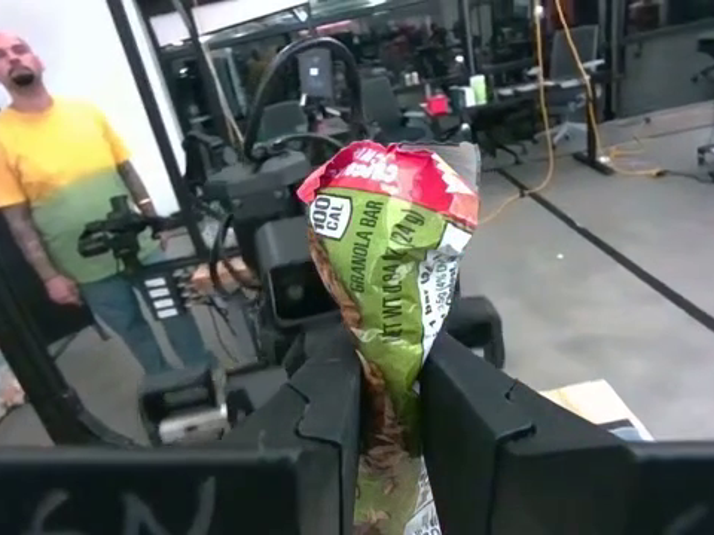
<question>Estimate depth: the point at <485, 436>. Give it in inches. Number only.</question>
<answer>2.6</answer>
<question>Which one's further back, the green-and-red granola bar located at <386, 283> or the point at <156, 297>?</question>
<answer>point at <156, 297></answer>
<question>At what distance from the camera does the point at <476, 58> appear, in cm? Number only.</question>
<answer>424.1</answer>
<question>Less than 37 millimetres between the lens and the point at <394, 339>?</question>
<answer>No</answer>
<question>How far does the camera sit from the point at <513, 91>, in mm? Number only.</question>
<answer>3991</answer>
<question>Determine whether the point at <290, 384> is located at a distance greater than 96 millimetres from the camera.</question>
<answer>No</answer>
